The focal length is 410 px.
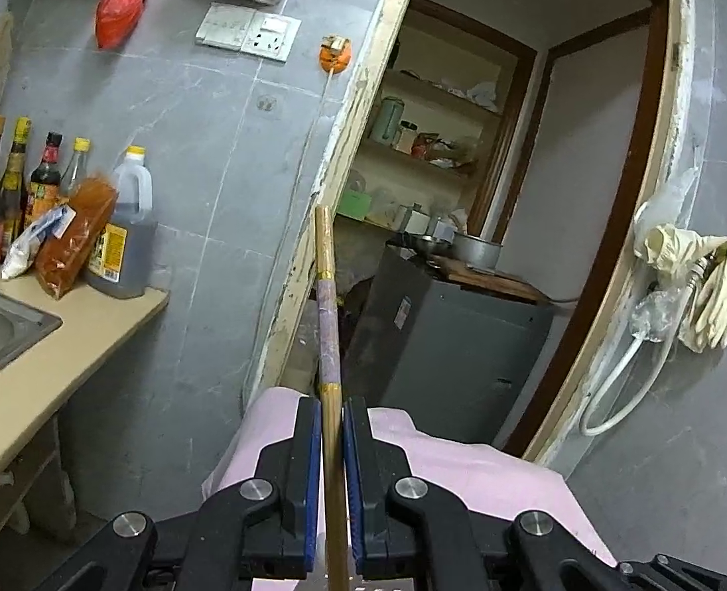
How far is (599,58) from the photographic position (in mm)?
1262

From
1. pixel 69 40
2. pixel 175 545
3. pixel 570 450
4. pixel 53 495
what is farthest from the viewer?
pixel 570 450

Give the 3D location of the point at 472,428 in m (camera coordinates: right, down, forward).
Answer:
(0.378, 0.451, 1.310)

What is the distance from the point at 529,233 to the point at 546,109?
2.145 ft

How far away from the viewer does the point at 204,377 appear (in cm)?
76.0

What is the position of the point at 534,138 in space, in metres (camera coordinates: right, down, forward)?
(0.835, -0.754, 1.752)

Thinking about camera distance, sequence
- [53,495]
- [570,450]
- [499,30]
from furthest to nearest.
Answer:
[499,30]
[570,450]
[53,495]

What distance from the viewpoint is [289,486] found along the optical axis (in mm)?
81

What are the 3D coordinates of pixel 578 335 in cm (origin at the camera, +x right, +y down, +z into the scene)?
(54.4, 9.8, 92.9)

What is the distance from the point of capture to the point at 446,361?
1212mm

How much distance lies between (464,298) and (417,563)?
1.143 m

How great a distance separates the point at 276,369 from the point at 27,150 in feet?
2.286

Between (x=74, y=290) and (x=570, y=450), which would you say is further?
(x=570, y=450)

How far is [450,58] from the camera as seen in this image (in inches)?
74.05

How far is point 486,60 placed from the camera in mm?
1903

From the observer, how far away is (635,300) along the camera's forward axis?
79.9cm

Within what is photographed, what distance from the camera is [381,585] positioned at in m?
0.162

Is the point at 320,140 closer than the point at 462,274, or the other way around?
the point at 320,140

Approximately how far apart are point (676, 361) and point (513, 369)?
1.980ft

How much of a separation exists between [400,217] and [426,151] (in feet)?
1.217

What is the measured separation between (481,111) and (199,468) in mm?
2003

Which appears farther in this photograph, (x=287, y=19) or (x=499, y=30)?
(x=499, y=30)

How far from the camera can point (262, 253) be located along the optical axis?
71.1 cm
